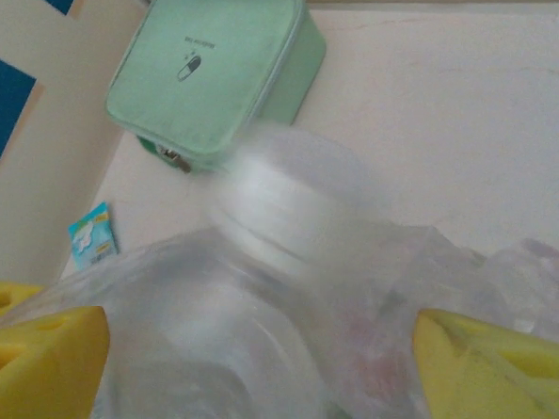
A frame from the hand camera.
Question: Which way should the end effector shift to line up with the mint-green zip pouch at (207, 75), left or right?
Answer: Left

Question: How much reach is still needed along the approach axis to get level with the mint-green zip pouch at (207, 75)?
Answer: 39.3 cm

